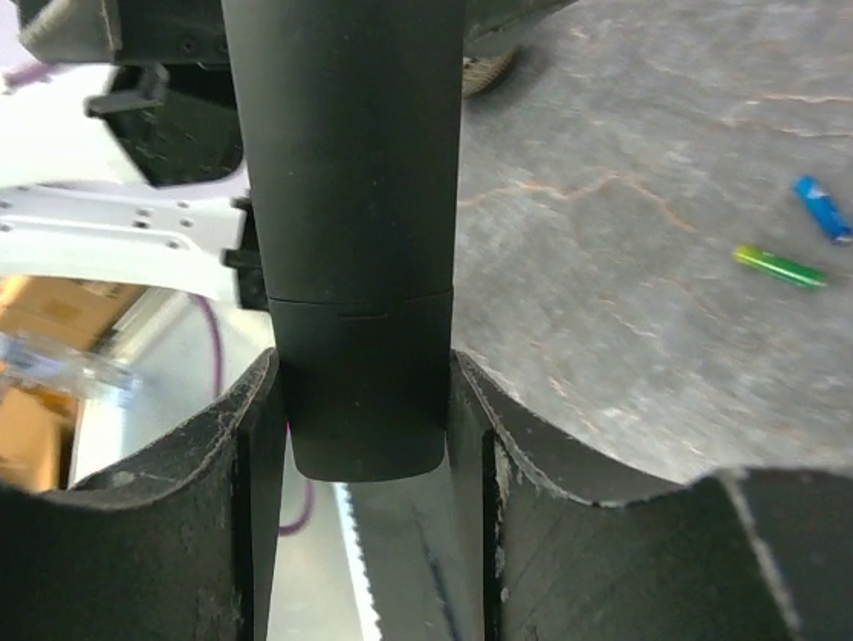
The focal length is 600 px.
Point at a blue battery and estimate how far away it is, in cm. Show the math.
Pixel: (817, 199)
Edge pixels: (800, 177), (848, 243)
Size in pixels = sqrt((848 - 800)**2 + (243 - 177)**2) = 82 px
True size ~ 4.3 cm
Depth = focal length * true size / size in pixels = 600 * 4.3 / 82 = 31.5 cm
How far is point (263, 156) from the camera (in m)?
0.104
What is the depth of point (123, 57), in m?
0.160
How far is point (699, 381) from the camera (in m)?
0.318
